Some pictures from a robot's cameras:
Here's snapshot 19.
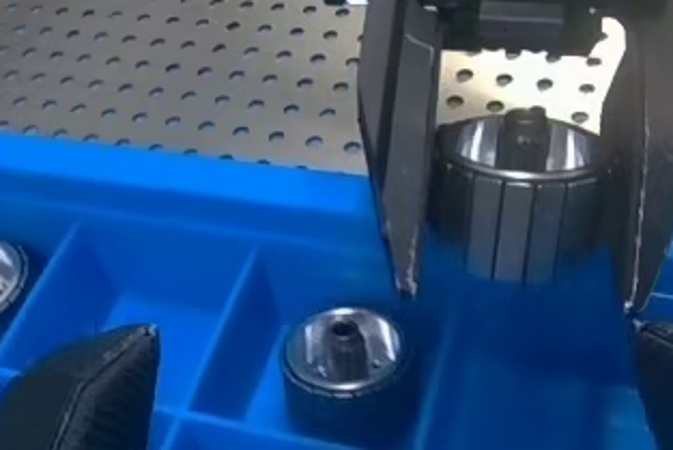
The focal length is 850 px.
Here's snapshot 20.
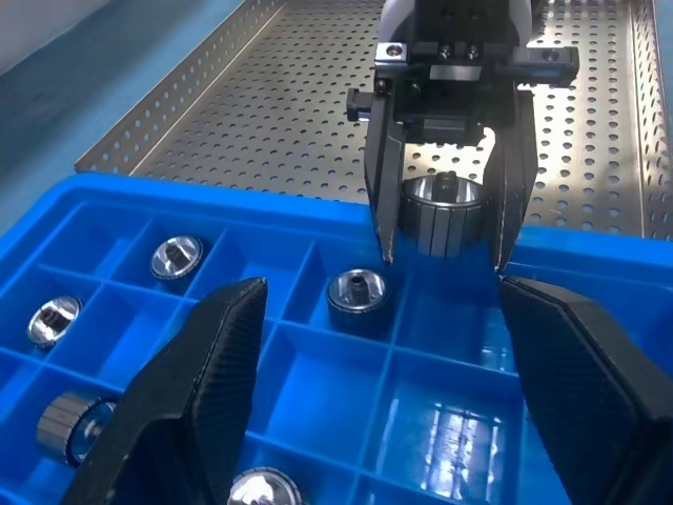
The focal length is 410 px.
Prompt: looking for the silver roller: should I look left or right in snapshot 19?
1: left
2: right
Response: 2

